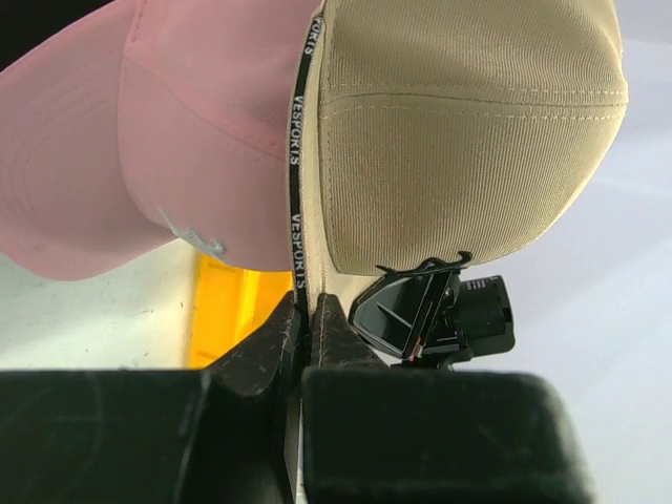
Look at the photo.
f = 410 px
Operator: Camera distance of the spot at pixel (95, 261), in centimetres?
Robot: Approximately 26.2 cm.
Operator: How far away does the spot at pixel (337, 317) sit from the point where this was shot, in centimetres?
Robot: Depth: 11.5 cm.
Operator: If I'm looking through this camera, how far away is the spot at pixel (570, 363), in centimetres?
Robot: The spot at pixel (570, 363) sits about 72.3 cm away.
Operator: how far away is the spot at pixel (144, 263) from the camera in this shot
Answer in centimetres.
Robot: It's roughly 39.6 cm from the lens.
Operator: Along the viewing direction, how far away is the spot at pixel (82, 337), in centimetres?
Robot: About 33.5 cm from the camera.
